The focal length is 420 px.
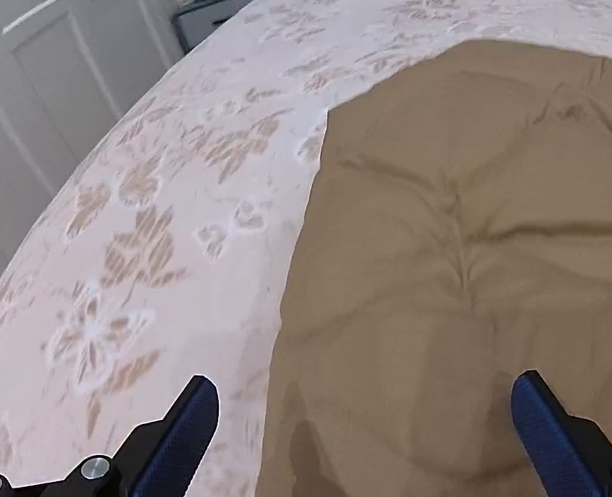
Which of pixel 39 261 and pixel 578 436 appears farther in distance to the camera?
pixel 39 261

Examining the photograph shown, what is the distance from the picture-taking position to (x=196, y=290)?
0.317 metres

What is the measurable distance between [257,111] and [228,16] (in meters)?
1.274

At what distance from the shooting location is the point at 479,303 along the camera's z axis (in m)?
0.136

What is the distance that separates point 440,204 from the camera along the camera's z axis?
0.167 metres

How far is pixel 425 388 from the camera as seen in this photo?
4.88 inches

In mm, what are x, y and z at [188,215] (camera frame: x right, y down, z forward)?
(-113, -32, 389)

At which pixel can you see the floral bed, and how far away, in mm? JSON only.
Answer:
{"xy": [127, 256], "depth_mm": 372}

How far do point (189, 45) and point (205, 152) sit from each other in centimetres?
146.0

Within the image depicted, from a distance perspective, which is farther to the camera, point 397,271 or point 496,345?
point 397,271

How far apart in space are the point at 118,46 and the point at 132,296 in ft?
4.462

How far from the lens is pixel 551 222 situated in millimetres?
138

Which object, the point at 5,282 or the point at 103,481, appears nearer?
the point at 103,481

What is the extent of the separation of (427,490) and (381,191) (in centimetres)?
12.9

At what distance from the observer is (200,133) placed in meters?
0.503

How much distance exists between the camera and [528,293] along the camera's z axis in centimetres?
13.0

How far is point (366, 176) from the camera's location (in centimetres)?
20.2

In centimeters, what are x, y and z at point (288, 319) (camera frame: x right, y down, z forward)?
(-0.8, 3.0, 17.9)
